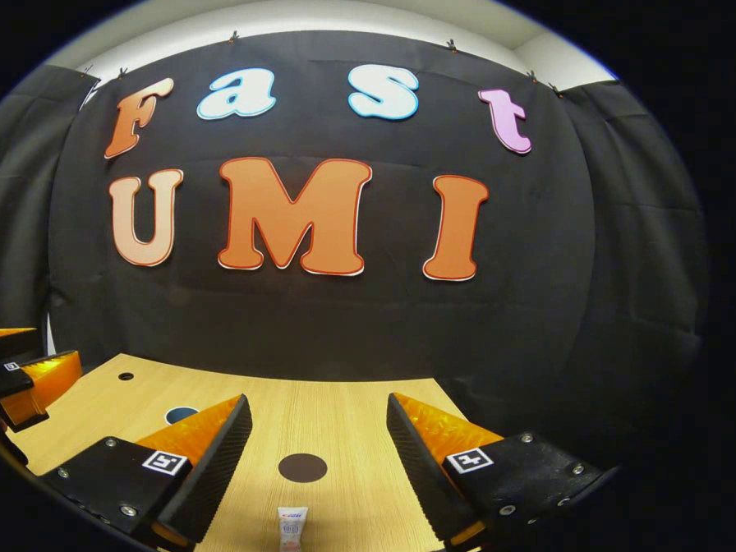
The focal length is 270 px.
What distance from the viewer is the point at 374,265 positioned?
2.044 ft

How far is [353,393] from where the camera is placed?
0.63 metres

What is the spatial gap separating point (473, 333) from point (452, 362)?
114 millimetres

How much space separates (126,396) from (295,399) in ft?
1.56

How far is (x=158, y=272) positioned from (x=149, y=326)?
0.649 feet

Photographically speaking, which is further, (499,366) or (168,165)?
(499,366)

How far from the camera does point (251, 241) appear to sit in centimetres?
56.7

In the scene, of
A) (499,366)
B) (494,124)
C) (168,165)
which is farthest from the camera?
(499,366)

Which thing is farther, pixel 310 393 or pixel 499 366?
pixel 499 366

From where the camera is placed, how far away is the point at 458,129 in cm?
59.8

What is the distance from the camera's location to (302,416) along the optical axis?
512mm

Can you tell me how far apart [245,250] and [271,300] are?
0.498ft

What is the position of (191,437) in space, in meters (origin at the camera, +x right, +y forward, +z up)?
(-0.071, 0.075, -0.080)

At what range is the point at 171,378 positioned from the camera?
55.7 centimetres

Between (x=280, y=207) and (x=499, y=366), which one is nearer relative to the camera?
(x=280, y=207)

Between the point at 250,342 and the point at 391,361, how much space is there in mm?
382

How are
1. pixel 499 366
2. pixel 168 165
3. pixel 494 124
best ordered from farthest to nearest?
pixel 499 366
pixel 494 124
pixel 168 165

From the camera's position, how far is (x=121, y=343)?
1.706 ft

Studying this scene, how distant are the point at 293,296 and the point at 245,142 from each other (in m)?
0.45

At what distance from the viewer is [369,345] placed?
663mm

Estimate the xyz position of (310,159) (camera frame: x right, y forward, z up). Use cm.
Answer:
(-12.3, 55.3, 30.9)

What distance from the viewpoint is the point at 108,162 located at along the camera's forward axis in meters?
0.43

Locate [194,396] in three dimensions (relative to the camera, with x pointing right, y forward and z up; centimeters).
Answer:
(-42.9, 50.5, -35.7)
